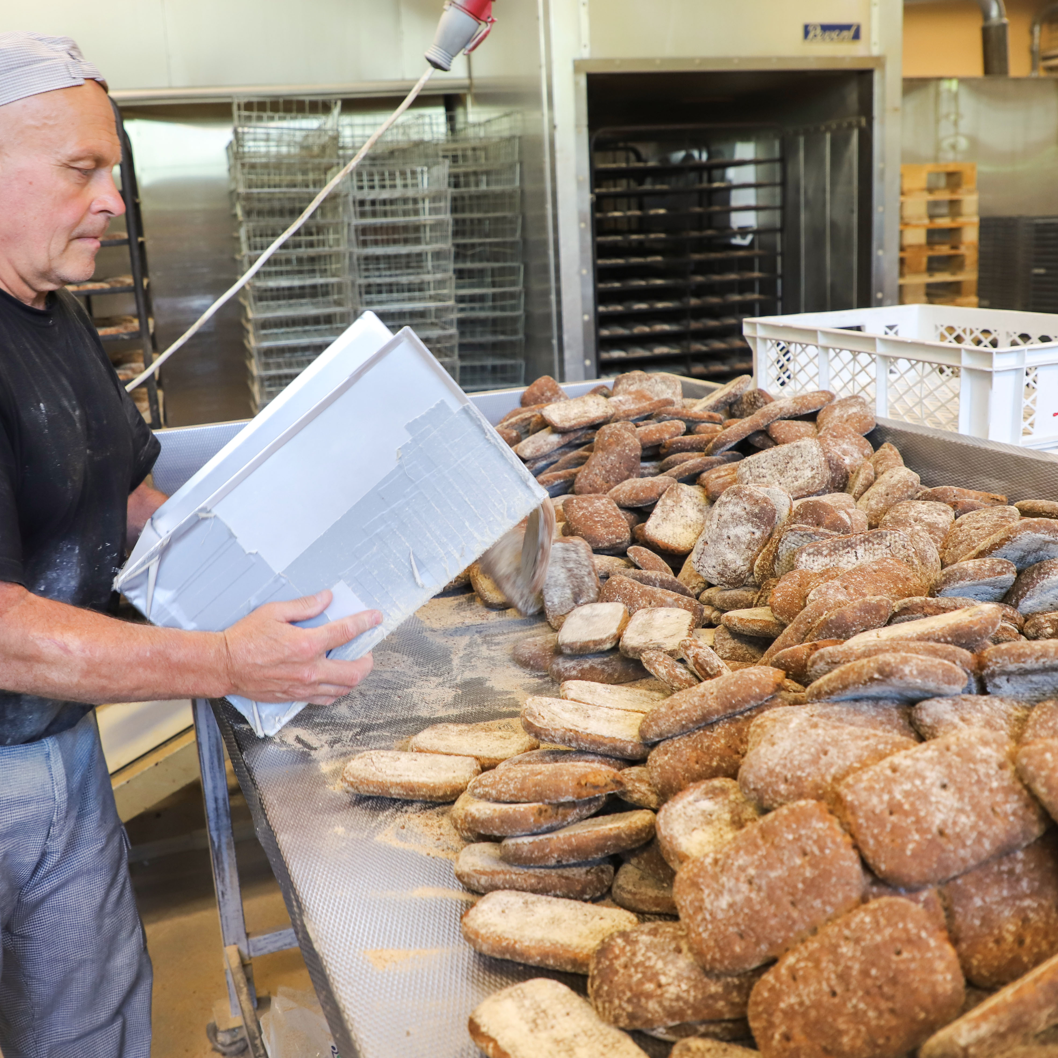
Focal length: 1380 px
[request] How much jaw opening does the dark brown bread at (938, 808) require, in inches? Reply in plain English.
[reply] The breadth of the dark brown bread at (938, 808) is about 3.7 in.
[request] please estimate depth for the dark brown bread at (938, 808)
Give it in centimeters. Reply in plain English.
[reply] The range from the camera to the dark brown bread at (938, 808) is 95.4 cm.
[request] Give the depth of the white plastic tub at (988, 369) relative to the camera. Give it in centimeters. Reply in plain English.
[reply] The distance from the camera to the white plastic tub at (988, 369) is 179.6 cm.
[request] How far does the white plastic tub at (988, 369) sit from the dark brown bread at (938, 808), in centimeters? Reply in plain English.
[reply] The direct distance between the dark brown bread at (938, 808) and the white plastic tub at (988, 369) works out to 98.8 cm.
